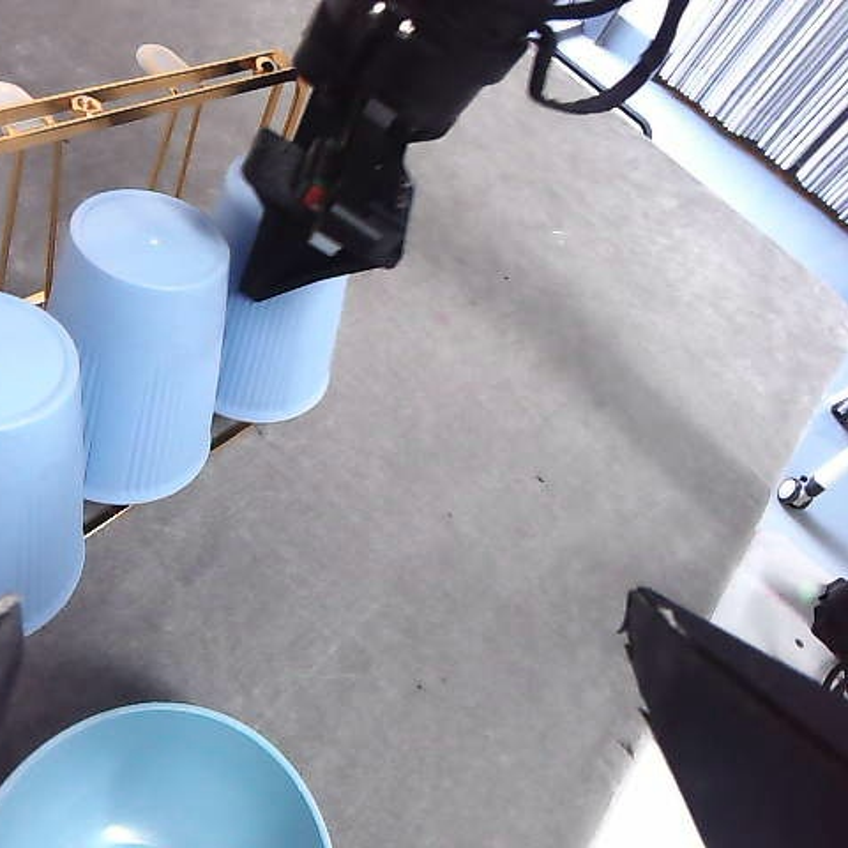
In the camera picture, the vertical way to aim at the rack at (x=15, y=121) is up.
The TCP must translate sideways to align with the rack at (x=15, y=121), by 10.2 cm to the left.
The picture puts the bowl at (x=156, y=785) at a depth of 29.8 cm.
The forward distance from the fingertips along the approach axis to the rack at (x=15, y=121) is 17.4 cm.
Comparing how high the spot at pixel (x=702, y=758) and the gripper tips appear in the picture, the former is lower.
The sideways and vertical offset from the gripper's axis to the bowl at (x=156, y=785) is 6.4 cm to the left and 15.8 cm down.
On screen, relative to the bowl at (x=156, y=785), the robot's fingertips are higher.
